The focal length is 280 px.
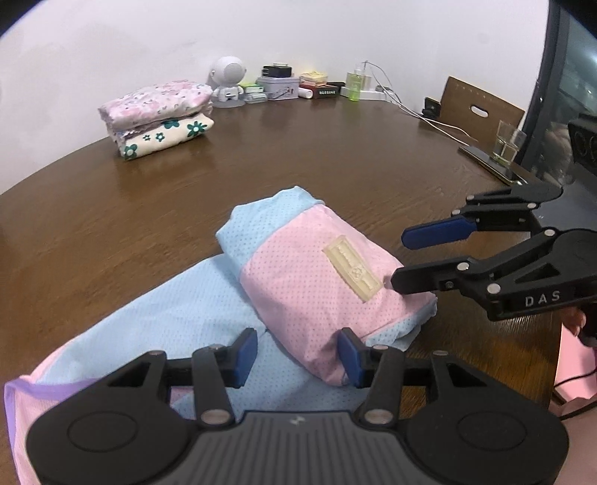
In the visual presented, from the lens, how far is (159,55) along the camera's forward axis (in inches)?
16.72

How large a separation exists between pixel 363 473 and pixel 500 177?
62.0 centimetres

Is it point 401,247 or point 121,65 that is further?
point 121,65

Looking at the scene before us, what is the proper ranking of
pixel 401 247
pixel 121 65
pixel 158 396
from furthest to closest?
1. pixel 121 65
2. pixel 401 247
3. pixel 158 396

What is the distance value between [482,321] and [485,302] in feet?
0.354

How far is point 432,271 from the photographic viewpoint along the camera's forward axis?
6.06 inches

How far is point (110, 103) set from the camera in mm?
307

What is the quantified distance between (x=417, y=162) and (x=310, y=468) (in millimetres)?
481

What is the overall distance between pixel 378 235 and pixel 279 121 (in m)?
0.370

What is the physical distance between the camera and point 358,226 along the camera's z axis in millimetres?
267

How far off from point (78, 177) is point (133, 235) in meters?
0.237

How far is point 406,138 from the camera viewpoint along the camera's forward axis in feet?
1.682

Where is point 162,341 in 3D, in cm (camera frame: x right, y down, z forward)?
(-8.8, 4.7, 16.1)

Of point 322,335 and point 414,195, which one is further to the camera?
point 414,195

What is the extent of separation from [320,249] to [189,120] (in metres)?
0.366

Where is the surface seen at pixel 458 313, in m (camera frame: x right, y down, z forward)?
(0.135, 0.038, 0.205)

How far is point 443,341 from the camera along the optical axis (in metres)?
0.185

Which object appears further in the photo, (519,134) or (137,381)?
(519,134)

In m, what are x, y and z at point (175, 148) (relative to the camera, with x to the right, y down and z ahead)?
(-0.196, -0.193, 0.383)

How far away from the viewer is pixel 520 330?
195mm

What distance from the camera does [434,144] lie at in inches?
20.50

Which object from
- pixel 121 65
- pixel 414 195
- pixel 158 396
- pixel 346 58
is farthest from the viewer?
pixel 346 58

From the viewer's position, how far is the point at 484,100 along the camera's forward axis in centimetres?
85.7
